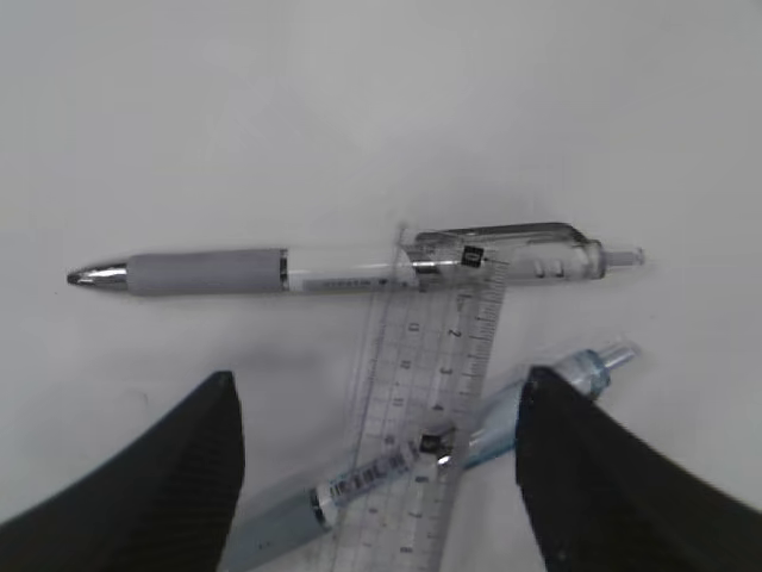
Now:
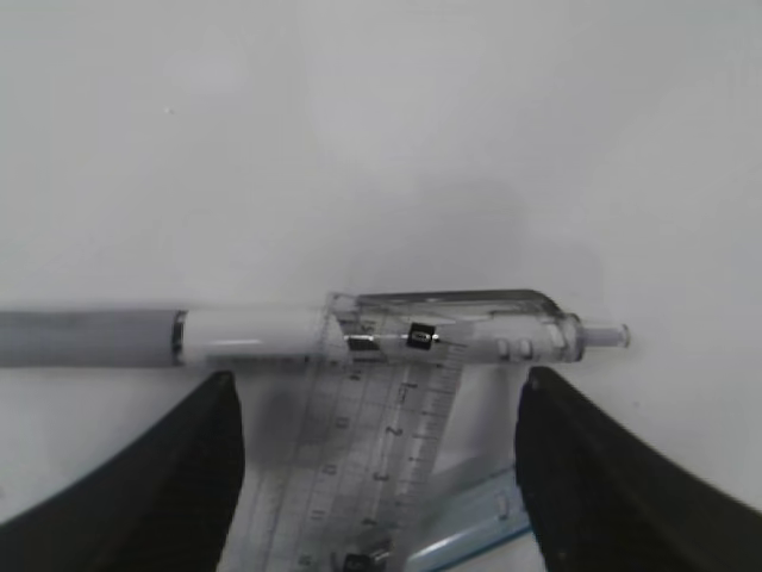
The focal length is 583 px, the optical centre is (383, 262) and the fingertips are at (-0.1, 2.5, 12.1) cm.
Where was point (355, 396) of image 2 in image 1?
[422, 306]
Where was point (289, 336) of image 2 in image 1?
[368, 265]
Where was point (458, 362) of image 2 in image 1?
[503, 278]
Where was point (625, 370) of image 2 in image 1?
[641, 285]
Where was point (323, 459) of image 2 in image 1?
[400, 356]
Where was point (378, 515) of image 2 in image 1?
[445, 402]
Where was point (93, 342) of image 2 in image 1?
[220, 273]
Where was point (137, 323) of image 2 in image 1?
[252, 258]
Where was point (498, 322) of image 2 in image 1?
[533, 247]
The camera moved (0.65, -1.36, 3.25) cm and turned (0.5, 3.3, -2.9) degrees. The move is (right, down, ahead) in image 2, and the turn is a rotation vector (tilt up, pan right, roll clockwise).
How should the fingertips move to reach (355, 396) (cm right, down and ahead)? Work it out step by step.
In image 1: (422, 306)
Lens distortion: small
Without the rotation = (422, 306) rotated by (-0.5, -3.3, 2.9) degrees = (386, 312)
Disparity in y = 312 - 396 = -84 px
Pixels from centre = 312 - 262 = 50 px
Depth = (focal length * move down - pixels from centre * move ahead) / disparity = (583 * (-1.36) - 50 * 3.25) / (-84) = (-792.88 - 162.5) / (-84) = -955.38 / (-84) = 11.4 cm
Right of the camera = (x - centre x) * depth / focal length = (355 - 383) * 11.4 / 583 = -0.5 cm
Down from the camera = (y - centre y) * depth / focal length = (396 - 262) * 11.4 / 583 = 2.6 cm
Offset = (right, down, depth) - fingertips = (-0.5, 2.6, 11.4) - (-0.1, 2.5, 12.1) = (-0.4, 0.1, -0.7) cm
If I closed now, would that point be between the fingertips? yes
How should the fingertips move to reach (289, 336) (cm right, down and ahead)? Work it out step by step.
In image 1: (368, 265)
Lens distortion: small
Without the rotation = (368, 265) rotated by (-0.5, -3.3, 2.9) degrees = (334, 268)
Disparity in y = 268 - 336 = -68 px
Pixels from centre = 268 - 262 = 6 px
Depth = (focal length * move down - pixels from centre * move ahead) / disparity = (583 * (-1.36) - 6 * 3.25) / (-68) = (-792.88 - 19.5) / (-68) = -812.38 / (-68) = 11.9 cm
Right of the camera = (x - centre x) * depth / focal length = (289 - 383) * 11.9 / 583 = -1.9 cm
Down from the camera = (y - centre y) * depth / focal length = (336 - 262) * 11.9 / 583 = 1.5 cm
Offset = (right, down, depth) - fingertips = (-1.9, 1.5, 11.9) - (-0.1, 2.5, 12.1) = (-1.8, -1.0, -0.2) cm
If I closed now, would that point be between the fingertips? maybe
